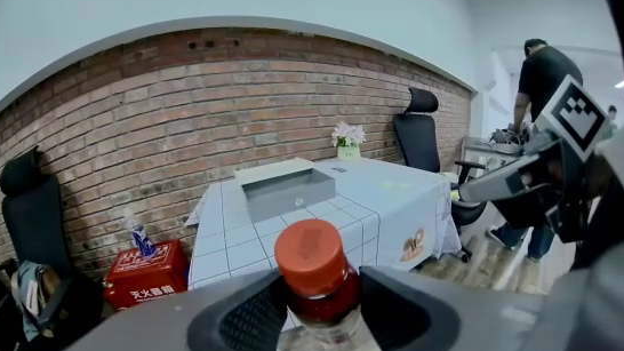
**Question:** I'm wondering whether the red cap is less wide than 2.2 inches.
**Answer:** yes

